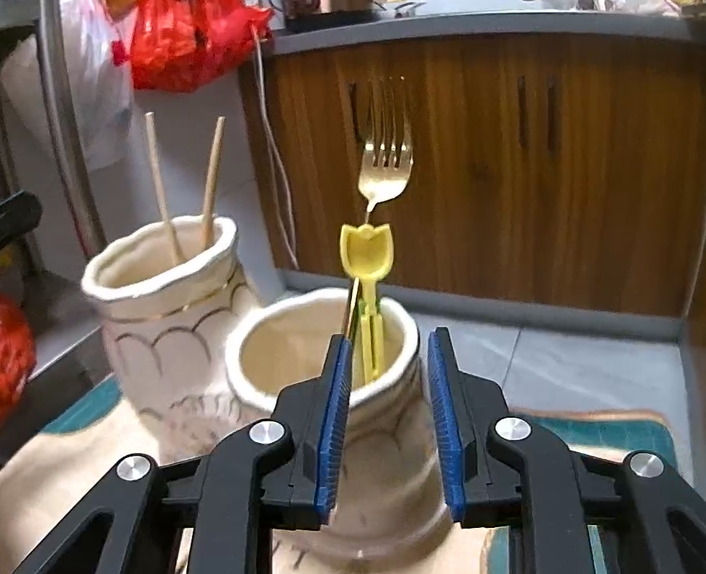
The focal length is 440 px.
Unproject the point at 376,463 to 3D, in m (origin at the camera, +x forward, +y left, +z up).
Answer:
(0.164, -0.008, -0.069)

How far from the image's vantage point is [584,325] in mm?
1035

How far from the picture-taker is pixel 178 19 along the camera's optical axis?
0.801m

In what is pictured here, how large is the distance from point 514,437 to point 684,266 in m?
1.047

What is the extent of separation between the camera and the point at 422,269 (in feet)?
3.861

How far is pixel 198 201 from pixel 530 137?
842 mm

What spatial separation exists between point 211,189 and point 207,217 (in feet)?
0.049

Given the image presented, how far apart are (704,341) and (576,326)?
373 mm

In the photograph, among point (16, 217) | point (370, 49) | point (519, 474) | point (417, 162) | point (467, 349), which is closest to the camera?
point (519, 474)

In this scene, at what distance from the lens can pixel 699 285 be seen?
78.8 centimetres

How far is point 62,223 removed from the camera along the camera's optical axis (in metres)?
0.763

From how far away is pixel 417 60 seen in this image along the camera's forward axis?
0.885 m

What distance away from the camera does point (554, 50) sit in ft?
2.421

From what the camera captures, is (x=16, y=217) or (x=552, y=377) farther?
(x=552, y=377)

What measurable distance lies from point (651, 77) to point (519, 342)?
2.380 ft

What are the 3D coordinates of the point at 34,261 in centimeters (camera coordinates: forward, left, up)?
(71.3, 63.2, 3.1)

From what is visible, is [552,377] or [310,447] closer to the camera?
[310,447]

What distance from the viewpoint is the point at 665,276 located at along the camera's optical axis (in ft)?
2.814

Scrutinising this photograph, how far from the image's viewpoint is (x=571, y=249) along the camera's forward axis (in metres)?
0.946

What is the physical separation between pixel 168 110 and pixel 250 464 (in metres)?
1.096

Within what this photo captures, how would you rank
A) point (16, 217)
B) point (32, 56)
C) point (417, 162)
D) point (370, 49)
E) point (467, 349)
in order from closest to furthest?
point (16, 217) < point (32, 56) < point (370, 49) < point (417, 162) < point (467, 349)

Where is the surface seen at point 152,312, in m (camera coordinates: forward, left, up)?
(0.173, 0.084, -0.012)
